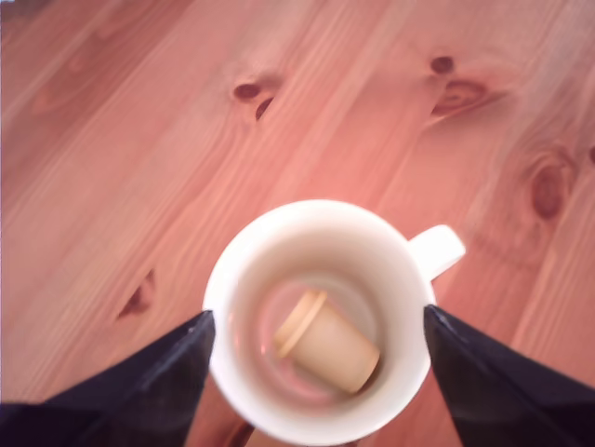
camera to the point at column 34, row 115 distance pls 27.5 cm
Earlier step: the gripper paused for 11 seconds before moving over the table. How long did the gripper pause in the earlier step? 11 seconds
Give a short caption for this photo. Looking down into a mug on a wooden table
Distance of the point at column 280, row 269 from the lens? 19.2 cm
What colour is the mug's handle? White
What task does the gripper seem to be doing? It seems to be placing a small object in a mug or taking it out.
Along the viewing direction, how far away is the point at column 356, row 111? 26.8 cm
